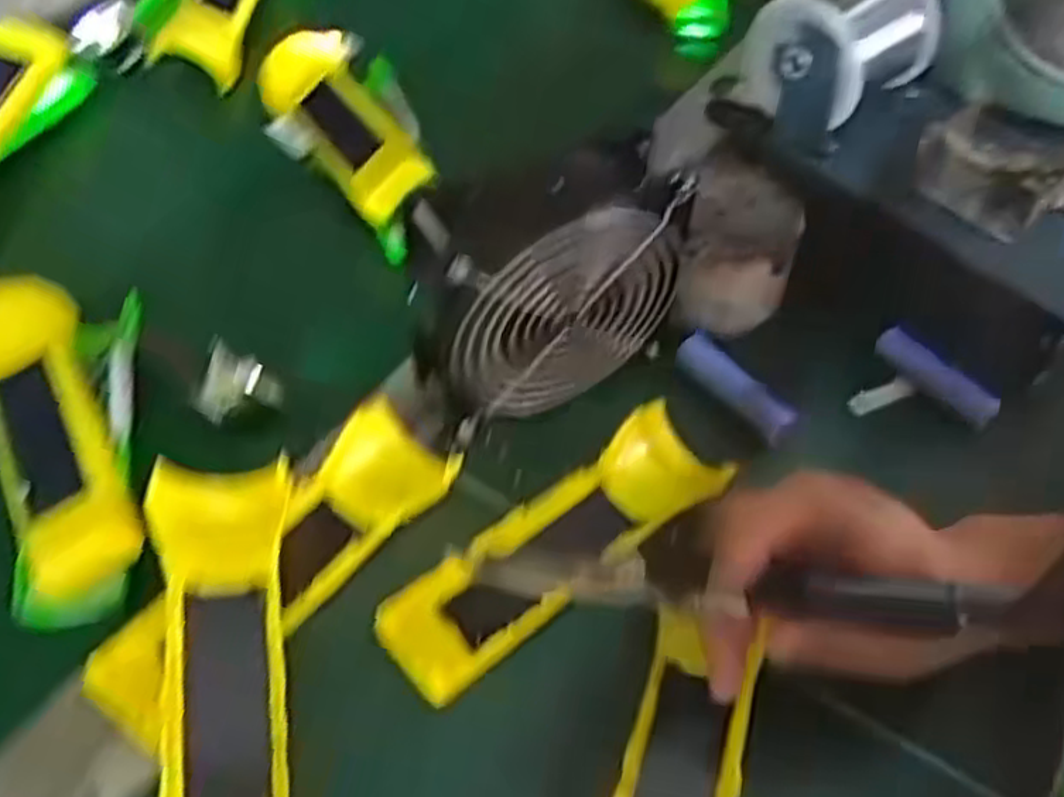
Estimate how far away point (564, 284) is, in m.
0.396
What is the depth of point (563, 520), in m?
0.391
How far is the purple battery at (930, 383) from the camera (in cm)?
47.8
